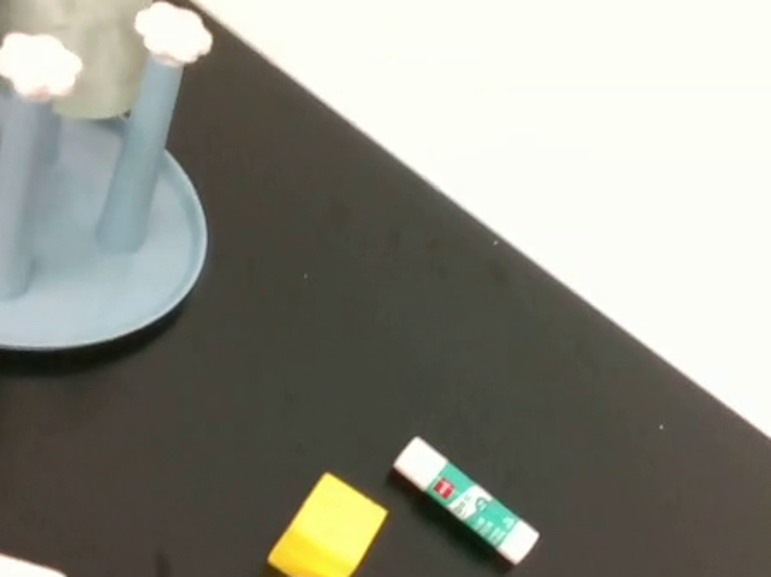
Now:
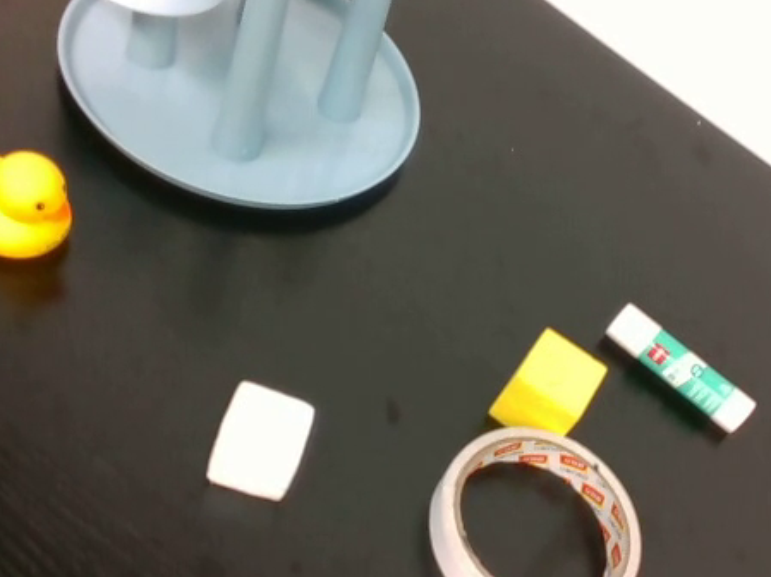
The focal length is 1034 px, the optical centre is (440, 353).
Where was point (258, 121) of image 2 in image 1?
[25, 258]
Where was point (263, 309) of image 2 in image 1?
[23, 461]
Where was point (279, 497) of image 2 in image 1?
out of view
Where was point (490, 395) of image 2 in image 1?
[270, 540]
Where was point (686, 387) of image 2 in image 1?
[471, 520]
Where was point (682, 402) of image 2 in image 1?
[469, 534]
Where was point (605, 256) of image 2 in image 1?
[397, 383]
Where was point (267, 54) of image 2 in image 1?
[29, 195]
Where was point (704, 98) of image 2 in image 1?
[500, 218]
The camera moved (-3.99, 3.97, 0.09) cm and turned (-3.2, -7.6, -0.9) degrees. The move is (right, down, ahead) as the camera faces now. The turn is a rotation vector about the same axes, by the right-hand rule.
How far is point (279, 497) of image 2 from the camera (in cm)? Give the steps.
Same point in image 1: out of view, so can't triangulate
Depth ≈ 43.4 cm
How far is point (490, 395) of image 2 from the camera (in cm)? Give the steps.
Same point in image 1: (270, 540)
Lens distortion: small
Without the rotation = (270, 540) rotated by (3.2, 7.6, 0.9) degrees = (407, 477)
Shift in x = 407 - 490 = -83 px
Pixels from centre = 407 - 440 = -33 px
Depth = (focal length × move right - pixels from centre × move ahead) / shift = (1034 × (-3.99) - (-33) × 0.09) / (-83) = (-4125.66 - (-2.97)) / (-83) = -4122.69 / (-83) = 49.7 cm
